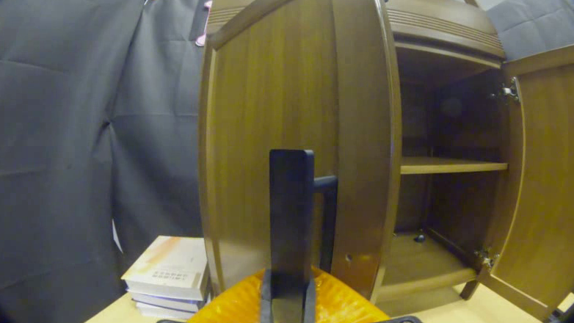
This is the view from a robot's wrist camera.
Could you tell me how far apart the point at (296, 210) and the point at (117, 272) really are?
42.3 inches
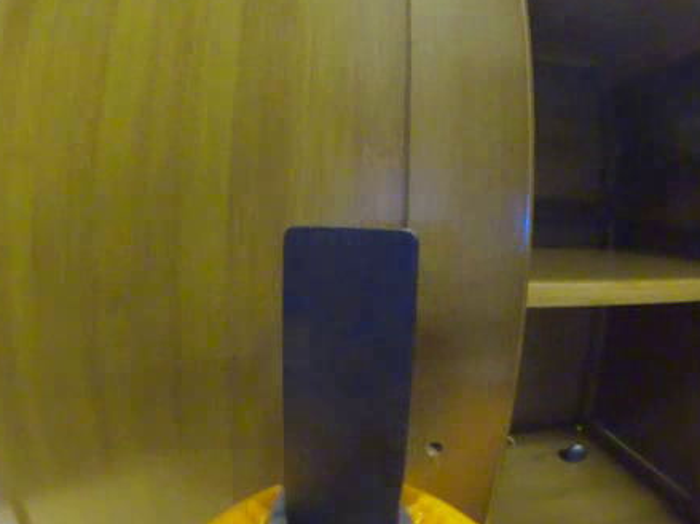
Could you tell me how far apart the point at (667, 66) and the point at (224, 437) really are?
21.4 inches
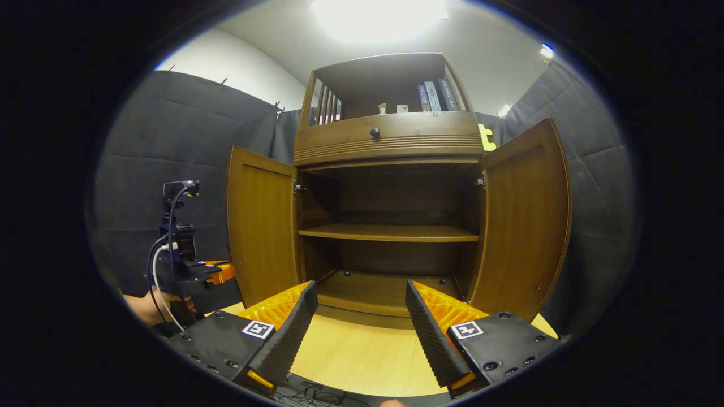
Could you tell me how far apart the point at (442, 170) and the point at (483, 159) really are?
6.9 inches
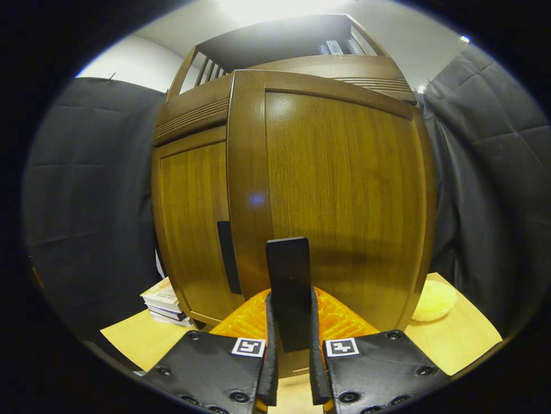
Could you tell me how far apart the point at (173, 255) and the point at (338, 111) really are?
17.5 inches
